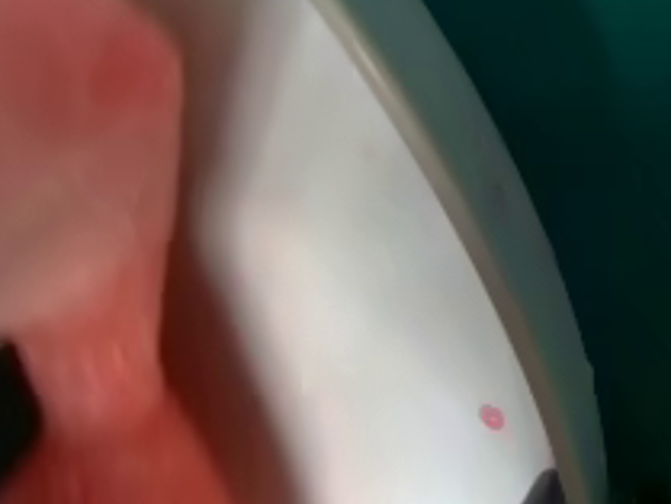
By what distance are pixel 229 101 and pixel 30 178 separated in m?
0.017

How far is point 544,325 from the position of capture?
0.284 ft

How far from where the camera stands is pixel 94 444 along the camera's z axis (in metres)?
0.110

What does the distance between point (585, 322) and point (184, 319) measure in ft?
0.136

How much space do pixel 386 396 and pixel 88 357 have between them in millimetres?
27

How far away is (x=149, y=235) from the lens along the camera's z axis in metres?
0.099

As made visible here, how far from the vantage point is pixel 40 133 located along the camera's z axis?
0.088 m

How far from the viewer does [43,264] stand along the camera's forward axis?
0.306ft

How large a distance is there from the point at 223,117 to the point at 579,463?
4.3 centimetres

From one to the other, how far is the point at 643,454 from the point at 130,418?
0.050 meters

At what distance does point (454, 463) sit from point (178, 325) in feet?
0.102

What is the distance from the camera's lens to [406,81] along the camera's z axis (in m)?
0.082

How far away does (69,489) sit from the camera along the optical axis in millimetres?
110

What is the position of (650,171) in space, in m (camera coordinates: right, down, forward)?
(0.025, -0.006, 0.081)

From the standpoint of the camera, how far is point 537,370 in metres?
0.086

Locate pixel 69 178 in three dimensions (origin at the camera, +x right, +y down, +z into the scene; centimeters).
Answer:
(-2.0, -0.6, 9.0)

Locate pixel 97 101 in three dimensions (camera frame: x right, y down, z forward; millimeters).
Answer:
(-18, -12, 89)

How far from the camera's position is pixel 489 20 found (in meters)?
0.082
